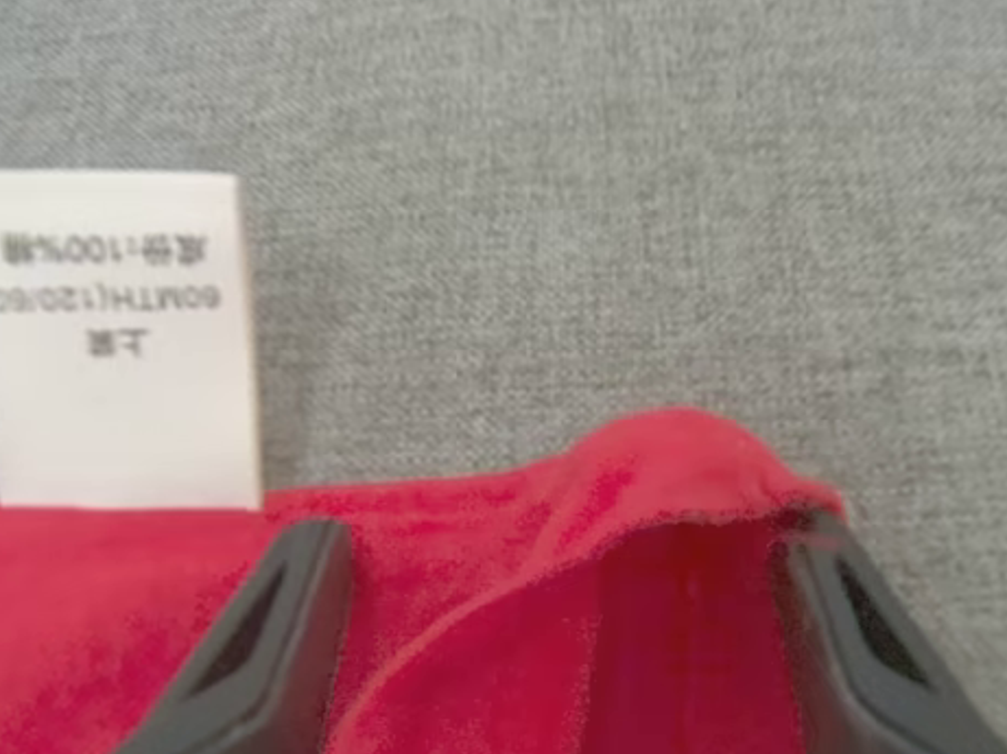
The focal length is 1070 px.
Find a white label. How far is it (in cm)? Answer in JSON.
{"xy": [97, 248], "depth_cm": 10.0}
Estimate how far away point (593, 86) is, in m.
0.131
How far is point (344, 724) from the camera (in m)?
0.101
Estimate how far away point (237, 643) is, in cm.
9.4
